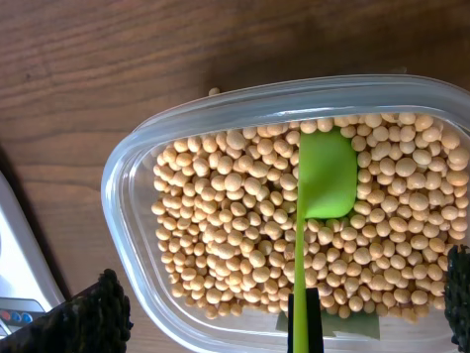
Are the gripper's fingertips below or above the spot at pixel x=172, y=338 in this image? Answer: The gripper's fingertips appear above the spot at pixel x=172, y=338 in the image.
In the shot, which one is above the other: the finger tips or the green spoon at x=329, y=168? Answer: In the shot, the green spoon at x=329, y=168 is above the finger tips.
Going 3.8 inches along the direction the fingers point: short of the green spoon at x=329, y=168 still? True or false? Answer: False.
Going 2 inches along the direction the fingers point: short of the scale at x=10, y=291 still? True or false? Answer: True.
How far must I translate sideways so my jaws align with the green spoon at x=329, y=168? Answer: Roughly 2.2 centimetres right.
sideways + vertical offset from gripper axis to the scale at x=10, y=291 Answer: You'd move 22.5 centimetres left and 12.9 centimetres down.
